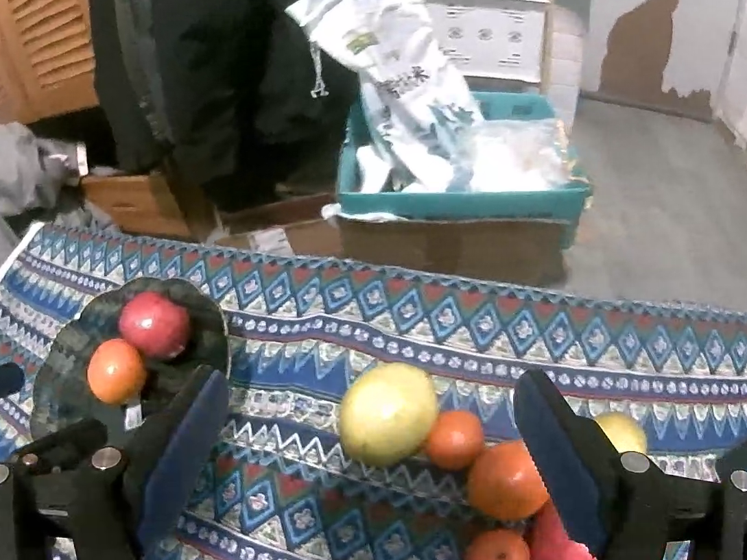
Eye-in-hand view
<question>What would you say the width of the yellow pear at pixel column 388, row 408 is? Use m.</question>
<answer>0.063 meters</answer>
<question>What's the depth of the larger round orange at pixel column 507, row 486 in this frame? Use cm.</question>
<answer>24.5 centimeters</answer>
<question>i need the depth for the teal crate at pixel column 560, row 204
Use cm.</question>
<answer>53.0 centimeters</answer>
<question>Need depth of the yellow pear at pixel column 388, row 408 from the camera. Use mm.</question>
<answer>269 millimeters</answer>
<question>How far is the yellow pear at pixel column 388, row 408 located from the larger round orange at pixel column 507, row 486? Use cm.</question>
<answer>9.9 centimeters</answer>
